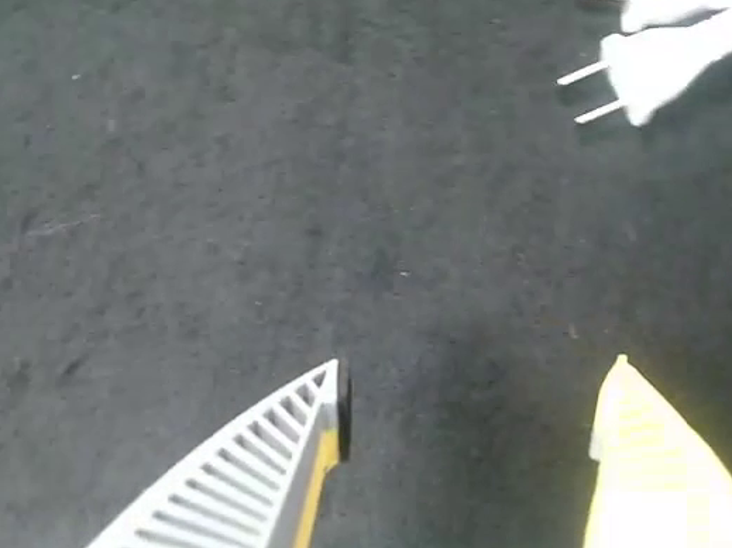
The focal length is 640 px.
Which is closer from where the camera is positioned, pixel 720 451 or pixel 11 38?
pixel 720 451

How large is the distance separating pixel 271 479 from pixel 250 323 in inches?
3.28

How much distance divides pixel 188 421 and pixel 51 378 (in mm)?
39

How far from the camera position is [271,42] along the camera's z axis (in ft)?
0.618

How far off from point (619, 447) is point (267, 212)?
0.371 feet

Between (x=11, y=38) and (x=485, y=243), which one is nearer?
(x=485, y=243)

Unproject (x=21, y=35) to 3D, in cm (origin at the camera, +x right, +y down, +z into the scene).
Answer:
(-10.2, -7.1, 19.4)

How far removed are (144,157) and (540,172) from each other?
11.1cm

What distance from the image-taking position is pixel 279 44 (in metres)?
0.188

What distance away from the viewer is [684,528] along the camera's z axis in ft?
0.272

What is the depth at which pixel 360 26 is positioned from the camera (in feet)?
0.617

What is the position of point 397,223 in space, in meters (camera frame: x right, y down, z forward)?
(0.008, -0.014, 0.175)

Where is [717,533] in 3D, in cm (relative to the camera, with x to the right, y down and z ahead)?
(4.5, 3.3, 8.2)

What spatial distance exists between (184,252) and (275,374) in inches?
1.66

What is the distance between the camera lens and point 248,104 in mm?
185

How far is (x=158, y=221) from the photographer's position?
17.9cm

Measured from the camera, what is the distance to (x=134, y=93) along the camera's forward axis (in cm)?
18.8

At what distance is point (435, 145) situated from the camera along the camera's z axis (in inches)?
7.05

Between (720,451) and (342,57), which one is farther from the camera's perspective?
(342,57)

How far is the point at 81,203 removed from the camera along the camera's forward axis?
182 millimetres

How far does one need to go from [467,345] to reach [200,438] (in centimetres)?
7.3
